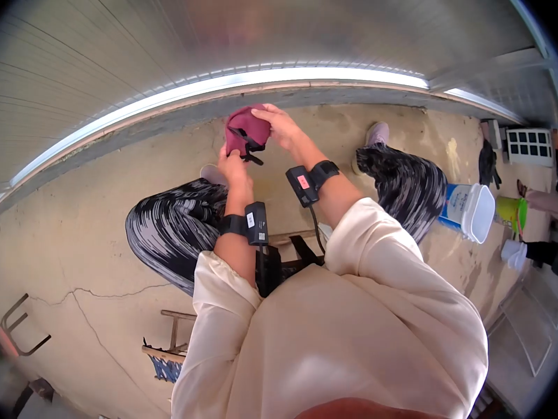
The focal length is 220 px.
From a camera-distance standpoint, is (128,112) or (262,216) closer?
(262,216)

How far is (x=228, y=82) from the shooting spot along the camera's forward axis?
0.457m

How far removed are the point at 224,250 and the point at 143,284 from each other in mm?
661

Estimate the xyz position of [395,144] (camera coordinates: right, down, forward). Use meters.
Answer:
(0.500, -0.278, 0.792)

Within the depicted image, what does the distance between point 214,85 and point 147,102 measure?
0.603 feet

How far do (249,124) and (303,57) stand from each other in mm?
473

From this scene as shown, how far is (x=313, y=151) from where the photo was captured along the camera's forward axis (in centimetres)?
38.9

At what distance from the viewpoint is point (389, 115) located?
2.529 feet

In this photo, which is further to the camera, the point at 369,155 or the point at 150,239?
the point at 369,155

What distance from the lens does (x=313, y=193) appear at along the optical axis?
357 millimetres

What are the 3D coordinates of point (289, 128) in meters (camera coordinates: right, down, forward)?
(0.022, -0.158, 0.403)

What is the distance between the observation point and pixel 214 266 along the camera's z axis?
0.315m

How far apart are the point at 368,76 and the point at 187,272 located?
0.672 m

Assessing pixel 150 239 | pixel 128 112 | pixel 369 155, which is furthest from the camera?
pixel 369 155

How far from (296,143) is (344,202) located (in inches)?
5.89

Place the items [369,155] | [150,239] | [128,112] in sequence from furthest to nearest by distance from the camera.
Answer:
[369,155] > [128,112] > [150,239]

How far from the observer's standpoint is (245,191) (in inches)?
15.64

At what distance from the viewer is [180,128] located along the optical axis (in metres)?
0.672

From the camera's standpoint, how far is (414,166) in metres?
0.394

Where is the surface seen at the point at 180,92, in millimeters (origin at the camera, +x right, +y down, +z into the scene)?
(-245, -297, 443)

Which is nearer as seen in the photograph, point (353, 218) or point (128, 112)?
point (353, 218)

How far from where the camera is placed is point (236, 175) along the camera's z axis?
1.331 ft

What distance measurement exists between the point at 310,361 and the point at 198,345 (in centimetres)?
14.7
